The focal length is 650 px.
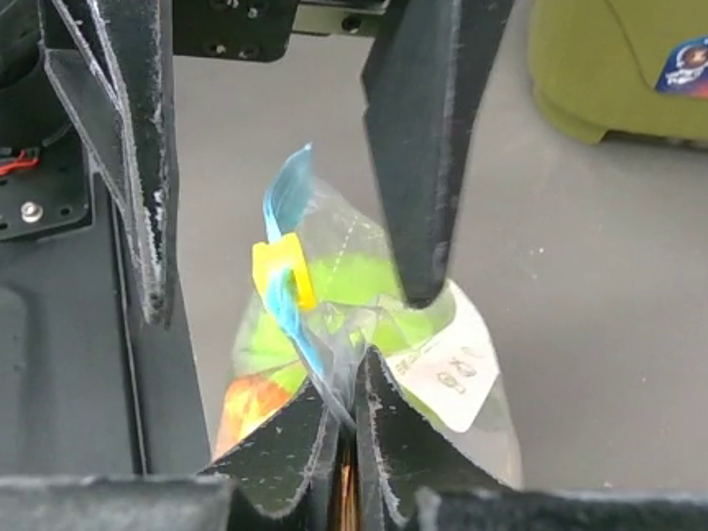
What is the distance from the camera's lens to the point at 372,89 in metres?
0.169

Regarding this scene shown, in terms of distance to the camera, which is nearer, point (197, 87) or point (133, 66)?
point (133, 66)

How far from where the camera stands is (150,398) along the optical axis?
14.57 inches

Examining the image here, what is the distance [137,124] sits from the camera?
0.378 ft

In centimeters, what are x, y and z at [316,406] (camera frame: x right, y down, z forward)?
(-0.6, 2.3, 10.7)

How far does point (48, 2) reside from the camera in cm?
14.6

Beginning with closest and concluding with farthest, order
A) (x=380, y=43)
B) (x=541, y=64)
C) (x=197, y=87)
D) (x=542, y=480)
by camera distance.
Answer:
(x=380, y=43), (x=542, y=480), (x=541, y=64), (x=197, y=87)

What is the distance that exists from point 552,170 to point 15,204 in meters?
0.367

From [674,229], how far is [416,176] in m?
0.332

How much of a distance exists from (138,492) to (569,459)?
1.108 feet

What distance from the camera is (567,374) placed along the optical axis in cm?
36.2

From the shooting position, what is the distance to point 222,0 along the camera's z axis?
0.524 feet

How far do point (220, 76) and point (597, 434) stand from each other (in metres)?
0.380

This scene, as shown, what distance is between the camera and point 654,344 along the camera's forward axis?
36.9 cm

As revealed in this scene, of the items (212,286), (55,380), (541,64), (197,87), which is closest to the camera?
(55,380)

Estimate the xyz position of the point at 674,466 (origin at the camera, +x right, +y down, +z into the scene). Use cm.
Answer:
(16.8, 10.5, 33.0)

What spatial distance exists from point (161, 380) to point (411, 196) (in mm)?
273

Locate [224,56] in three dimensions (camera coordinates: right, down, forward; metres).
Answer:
(-0.035, -0.056, 0.175)

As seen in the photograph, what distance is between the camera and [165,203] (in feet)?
0.393

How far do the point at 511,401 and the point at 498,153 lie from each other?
18.7 cm

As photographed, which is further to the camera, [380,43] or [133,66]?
[380,43]

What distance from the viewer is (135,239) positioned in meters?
0.124

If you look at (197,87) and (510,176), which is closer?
(510,176)
